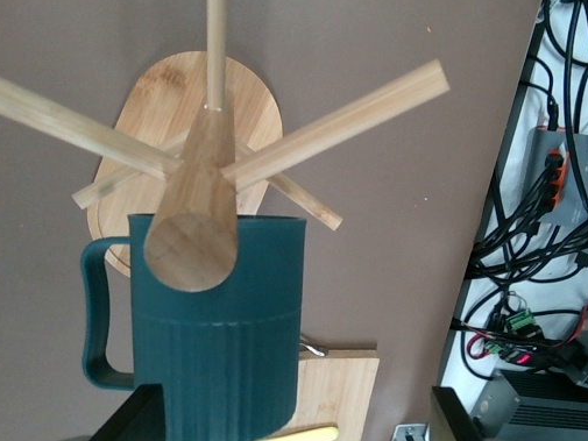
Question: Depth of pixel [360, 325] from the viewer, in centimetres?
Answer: 49.5 centimetres

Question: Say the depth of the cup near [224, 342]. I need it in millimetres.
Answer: 161 millimetres

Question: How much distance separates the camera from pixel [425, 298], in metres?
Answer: 0.492 metres

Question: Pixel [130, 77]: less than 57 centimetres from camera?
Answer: yep

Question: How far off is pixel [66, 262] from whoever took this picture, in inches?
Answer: 16.8 inches

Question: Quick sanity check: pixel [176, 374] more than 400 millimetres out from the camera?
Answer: nope

